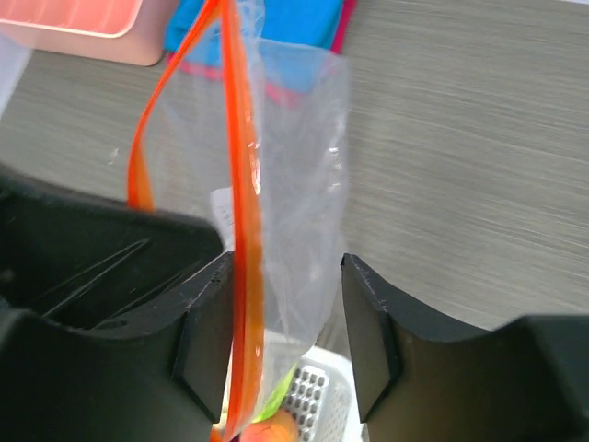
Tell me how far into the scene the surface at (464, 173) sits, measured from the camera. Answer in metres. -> It's roughly 0.430 m from the lens.
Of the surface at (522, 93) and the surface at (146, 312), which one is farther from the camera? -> It's the surface at (522, 93).
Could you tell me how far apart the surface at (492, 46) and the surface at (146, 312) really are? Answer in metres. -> Close to 0.526 m.
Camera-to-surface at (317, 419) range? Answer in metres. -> About 0.403 m from the camera.
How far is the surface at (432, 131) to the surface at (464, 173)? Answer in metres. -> Roughly 0.066 m.
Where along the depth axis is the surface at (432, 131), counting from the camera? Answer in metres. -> About 0.448 m.
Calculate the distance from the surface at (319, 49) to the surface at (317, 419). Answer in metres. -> 0.443 m or so.
